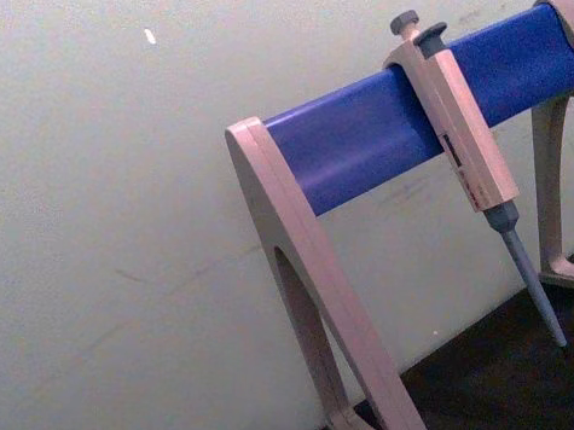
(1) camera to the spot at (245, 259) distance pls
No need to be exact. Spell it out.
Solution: Three hundred eighty-one millimetres
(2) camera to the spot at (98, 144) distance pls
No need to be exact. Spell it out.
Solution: Three hundred forty-two millimetres
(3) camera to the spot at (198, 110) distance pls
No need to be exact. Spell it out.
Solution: Three hundred sixty-two millimetres
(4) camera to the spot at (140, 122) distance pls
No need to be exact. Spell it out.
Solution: Three hundred fifty millimetres
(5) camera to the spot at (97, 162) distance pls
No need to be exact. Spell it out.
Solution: Three hundred forty-three millimetres
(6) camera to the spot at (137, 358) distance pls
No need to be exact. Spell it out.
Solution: Three hundred sixty-two millimetres
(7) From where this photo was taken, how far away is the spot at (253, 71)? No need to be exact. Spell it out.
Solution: Three hundred seventy-three millimetres
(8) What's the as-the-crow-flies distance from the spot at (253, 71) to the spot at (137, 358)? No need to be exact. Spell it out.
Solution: Two hundred thirty-seven millimetres
